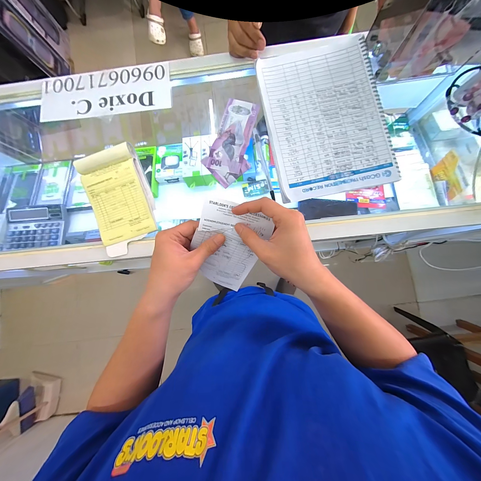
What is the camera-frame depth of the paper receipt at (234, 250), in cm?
31.7
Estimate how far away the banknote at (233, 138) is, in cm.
39.1
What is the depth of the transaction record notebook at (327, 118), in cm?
38.2
